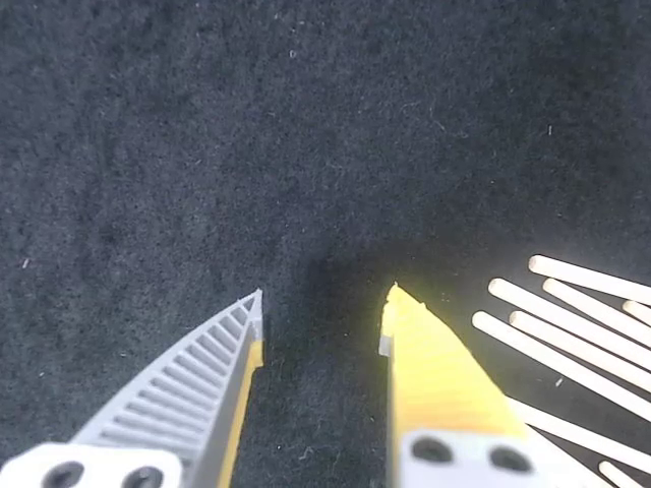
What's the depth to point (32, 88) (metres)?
0.132 metres

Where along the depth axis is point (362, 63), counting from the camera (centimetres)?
13.4 centimetres

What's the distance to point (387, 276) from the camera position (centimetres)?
14.3 centimetres

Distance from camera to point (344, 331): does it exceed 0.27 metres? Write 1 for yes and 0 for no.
0

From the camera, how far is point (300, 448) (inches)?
5.9 inches

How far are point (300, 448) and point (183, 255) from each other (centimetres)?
7.2 centimetres

